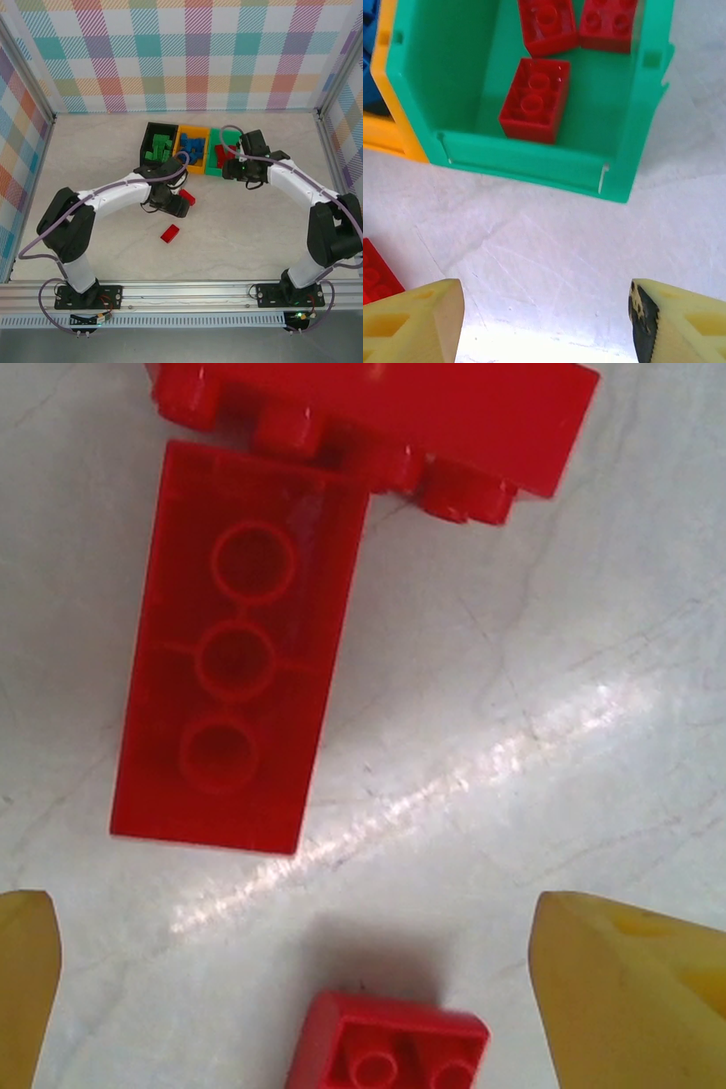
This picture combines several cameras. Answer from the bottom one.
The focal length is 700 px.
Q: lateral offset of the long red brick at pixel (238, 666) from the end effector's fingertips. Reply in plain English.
Measured left/right from the fingertips, the long red brick at pixel (238, 666) sits 0.9 centimetres left.
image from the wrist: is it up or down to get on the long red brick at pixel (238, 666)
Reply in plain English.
In my own camera frame, to point at the long red brick at pixel (238, 666) I have to go up.
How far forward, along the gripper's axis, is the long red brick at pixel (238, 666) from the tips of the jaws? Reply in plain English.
Only counting the approach direction, the long red brick at pixel (238, 666) is forward of the fingertip plane by 3.3 centimetres.
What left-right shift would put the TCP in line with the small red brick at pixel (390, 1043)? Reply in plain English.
Measured sideways from the fingers, the position of the small red brick at pixel (390, 1043) is 1.9 centimetres right.
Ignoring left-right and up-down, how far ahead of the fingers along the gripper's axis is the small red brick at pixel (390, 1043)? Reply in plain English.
The along-axis distance from the fingertips to the small red brick at pixel (390, 1043) works out to 2.2 centimetres.
